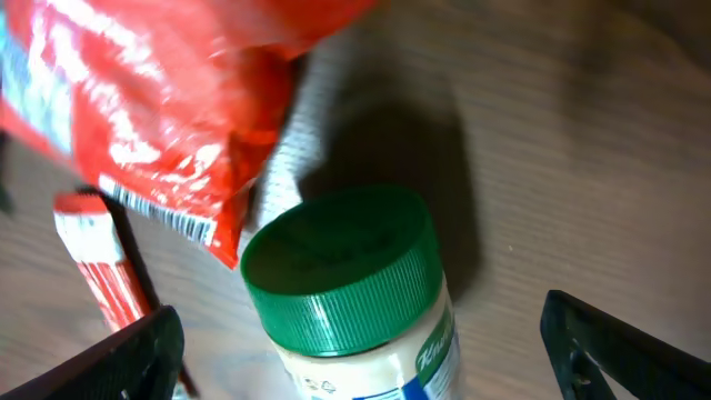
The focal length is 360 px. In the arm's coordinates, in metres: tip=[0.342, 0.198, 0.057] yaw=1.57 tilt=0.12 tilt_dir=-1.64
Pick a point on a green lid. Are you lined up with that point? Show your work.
Green lid: pixel (339, 270)
Where the gripper would land: (353, 319)
Error right in the image ≈ -0.005 m
Error up in the image ≈ 0.009 m
Image right, in the arm's axes = (cos(yaw), sin(yaw)) = (cos(1.57), sin(1.57)) = (0.001, 1.000)
Image up, in the arm's axes = (-sin(yaw), cos(yaw)) = (-1.000, 0.001)
Move = error right × image right + error up × image up = -0.005 × (0.001, 1.000) + 0.009 × (-1.000, 0.001) = (-0.009, -0.005) m
Target = tip + move = (0.342, 0.198) + (-0.009, -0.005) = (0.333, 0.193) m
Distance to move = √((-0.009)² + (-0.005)²) = 0.010 m
Lined up (within 0.02 m)? 0.010 < 0.02, so yes
